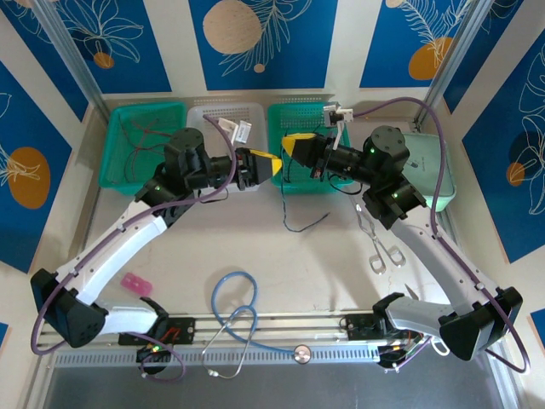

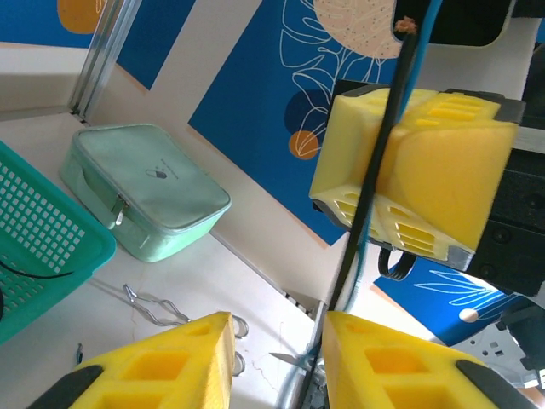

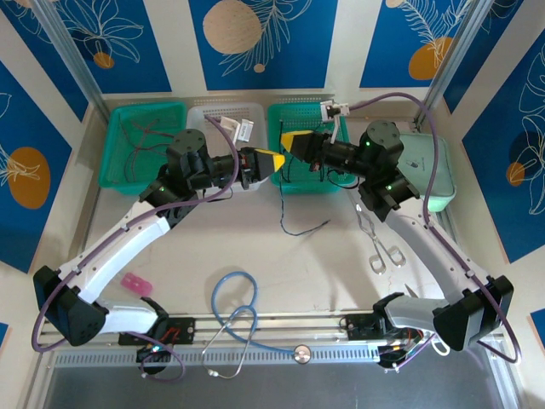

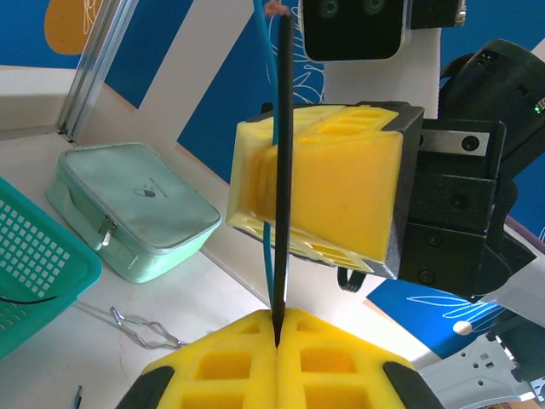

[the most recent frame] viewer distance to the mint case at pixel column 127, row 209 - 0.55 m
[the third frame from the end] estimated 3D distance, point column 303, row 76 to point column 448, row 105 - 0.57 m
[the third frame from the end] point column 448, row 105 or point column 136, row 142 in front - point column 448, row 105
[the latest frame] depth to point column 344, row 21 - 0.13 m
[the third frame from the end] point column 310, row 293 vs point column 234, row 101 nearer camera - point column 234, row 101
